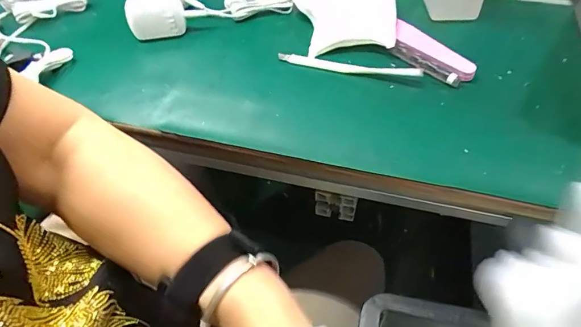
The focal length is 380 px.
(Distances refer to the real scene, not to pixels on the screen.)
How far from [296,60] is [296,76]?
0.052 ft

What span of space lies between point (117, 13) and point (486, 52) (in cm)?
56.6

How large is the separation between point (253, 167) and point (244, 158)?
0.071 ft

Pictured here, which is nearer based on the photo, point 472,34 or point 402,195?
point 402,195

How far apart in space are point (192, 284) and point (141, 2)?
340 millimetres

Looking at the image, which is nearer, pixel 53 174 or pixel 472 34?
pixel 53 174

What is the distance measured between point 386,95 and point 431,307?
0.207 metres

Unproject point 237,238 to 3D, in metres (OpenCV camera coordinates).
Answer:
(-0.034, 0.048, 0.244)

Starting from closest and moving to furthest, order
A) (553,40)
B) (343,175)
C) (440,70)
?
(343,175), (440,70), (553,40)

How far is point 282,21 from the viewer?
43.5 cm

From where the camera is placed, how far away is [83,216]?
26.4cm

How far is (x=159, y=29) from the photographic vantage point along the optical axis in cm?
42.2

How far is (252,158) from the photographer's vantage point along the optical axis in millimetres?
341

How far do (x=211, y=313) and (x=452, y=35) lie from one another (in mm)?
414

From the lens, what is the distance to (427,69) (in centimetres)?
37.4

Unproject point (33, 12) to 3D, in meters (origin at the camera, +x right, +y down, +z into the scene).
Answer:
(-0.303, -0.177, 0.451)

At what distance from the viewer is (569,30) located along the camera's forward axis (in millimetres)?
428

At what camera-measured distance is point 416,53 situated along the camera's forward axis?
380 mm

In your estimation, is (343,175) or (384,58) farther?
(384,58)

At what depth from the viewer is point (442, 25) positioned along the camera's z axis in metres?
0.449

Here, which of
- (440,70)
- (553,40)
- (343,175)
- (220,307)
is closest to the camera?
(220,307)

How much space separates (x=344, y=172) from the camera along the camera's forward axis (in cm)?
32.1

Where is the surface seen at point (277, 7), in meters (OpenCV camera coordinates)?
(-0.015, -0.183, 0.450)
